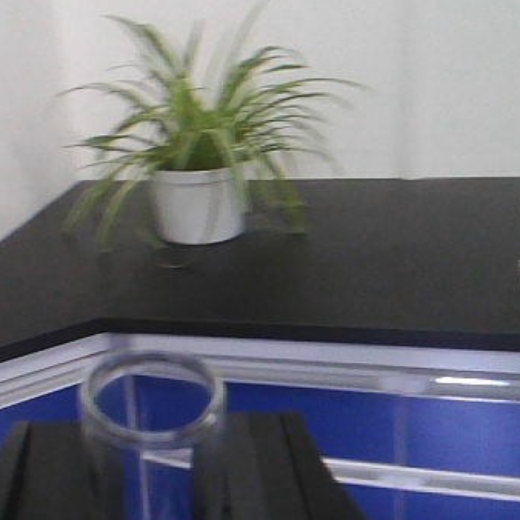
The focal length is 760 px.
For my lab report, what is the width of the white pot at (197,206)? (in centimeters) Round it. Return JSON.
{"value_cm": 15}

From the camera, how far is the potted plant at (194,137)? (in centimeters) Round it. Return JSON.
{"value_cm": 115}

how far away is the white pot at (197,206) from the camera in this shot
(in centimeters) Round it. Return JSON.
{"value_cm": 121}

